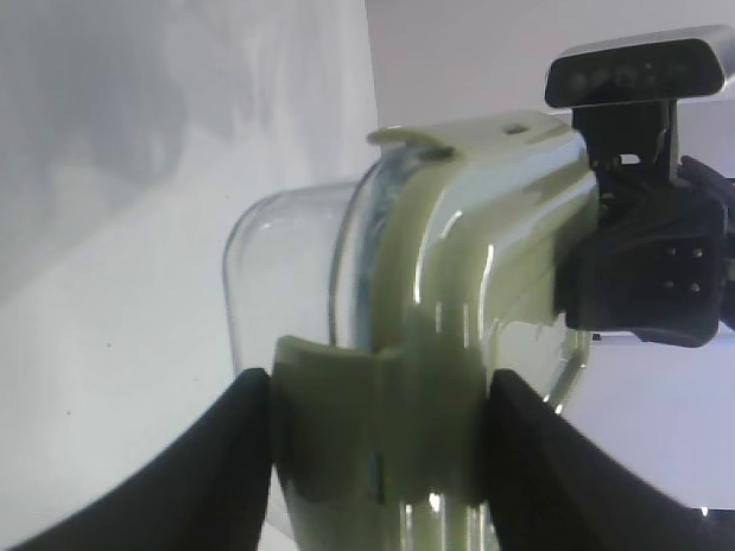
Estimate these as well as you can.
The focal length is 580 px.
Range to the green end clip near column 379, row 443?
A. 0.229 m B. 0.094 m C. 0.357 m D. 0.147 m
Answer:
B.
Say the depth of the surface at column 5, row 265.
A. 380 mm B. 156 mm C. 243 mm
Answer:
B.
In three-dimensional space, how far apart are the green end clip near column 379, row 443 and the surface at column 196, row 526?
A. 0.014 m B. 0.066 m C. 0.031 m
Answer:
C.
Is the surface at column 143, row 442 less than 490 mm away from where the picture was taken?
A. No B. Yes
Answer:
B.
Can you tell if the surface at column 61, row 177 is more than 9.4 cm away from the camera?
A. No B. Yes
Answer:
B.
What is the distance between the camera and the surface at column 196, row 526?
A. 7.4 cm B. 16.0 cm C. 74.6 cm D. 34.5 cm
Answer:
A.
